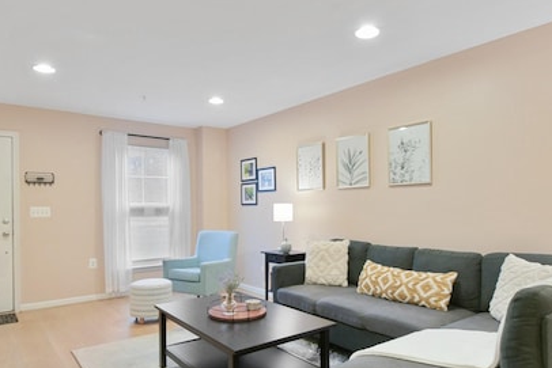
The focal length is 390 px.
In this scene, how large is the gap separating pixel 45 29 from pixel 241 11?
1.35 metres

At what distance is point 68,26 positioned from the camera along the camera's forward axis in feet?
8.77

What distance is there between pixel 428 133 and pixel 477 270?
3.95ft

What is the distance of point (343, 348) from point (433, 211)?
4.50 feet

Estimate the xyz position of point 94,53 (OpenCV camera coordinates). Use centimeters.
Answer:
(-142, -101, 314)

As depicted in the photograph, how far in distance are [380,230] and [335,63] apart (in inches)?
62.8

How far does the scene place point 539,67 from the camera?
274cm

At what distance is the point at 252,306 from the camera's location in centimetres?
274

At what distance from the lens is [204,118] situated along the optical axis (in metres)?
5.42

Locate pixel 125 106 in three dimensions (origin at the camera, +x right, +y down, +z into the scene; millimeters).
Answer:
(-1794, -911, 4750)

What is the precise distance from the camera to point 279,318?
8.59 feet

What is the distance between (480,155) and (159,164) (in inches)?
165

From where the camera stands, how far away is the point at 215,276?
445 centimetres

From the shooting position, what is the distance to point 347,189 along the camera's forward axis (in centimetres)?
410

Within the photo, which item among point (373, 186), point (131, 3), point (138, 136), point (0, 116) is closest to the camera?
point (131, 3)

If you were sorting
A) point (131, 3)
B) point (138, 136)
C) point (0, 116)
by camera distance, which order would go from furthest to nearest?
point (138, 136) > point (0, 116) > point (131, 3)

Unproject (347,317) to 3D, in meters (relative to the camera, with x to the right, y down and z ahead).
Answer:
(0.53, 1.01, 2.88)

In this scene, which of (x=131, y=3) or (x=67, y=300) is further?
(x=67, y=300)

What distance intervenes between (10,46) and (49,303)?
3.05 m

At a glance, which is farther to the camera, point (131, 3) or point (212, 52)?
point (212, 52)

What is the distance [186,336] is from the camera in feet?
11.7

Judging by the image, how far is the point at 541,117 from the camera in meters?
2.72

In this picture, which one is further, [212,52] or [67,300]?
[67,300]
